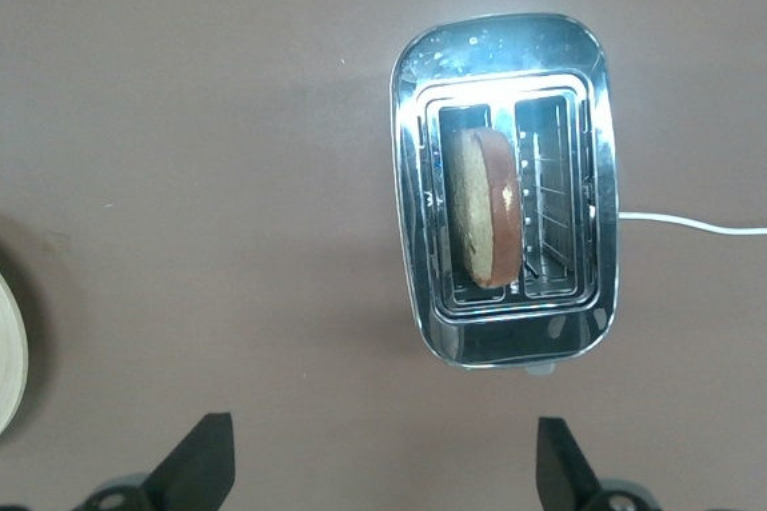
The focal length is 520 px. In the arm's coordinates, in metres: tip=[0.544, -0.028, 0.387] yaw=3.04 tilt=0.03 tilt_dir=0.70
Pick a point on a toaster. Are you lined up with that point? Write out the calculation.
Toaster: pixel (500, 46)
Spot straight below the gripper: (412, 283)
Error right in the picture ≈ 0.062 m
Error up in the picture ≈ 0.163 m
Picture right, in the arm's axes = (cos(yaw), sin(yaw)) = (cos(3.04), sin(3.04)) = (-0.995, 0.101)
Picture up, in the arm's axes = (-sin(yaw), cos(yaw)) = (-0.101, -0.995)
Move = error right × picture right + error up × picture up = 0.062 × (-0.995, 0.101) + 0.163 × (-0.101, -0.995) = (-0.078, -0.156) m
New position = tip + move = (0.544, -0.028) + (-0.078, -0.156) = (0.466, -0.184) m
Distance to move = √((-0.078)² + (-0.156)²) = 0.174 m
Lined up (within 0.02 m)? 0.174 ≥ 0.02, so no
